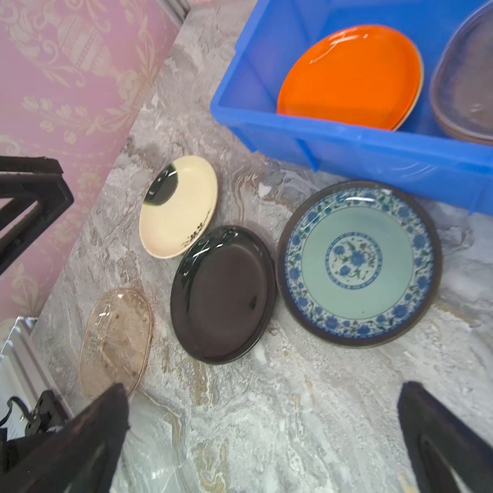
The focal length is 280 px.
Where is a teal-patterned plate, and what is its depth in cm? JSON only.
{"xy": [359, 266], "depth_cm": 27.0}
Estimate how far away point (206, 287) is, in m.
0.346
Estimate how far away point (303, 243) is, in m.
0.305
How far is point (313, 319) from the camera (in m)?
0.270
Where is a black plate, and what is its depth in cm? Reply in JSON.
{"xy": [222, 298], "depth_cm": 33.1}
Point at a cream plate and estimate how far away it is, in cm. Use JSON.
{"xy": [178, 208], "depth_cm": 42.4}
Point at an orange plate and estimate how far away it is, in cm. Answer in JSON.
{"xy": [354, 81], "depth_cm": 31.4}
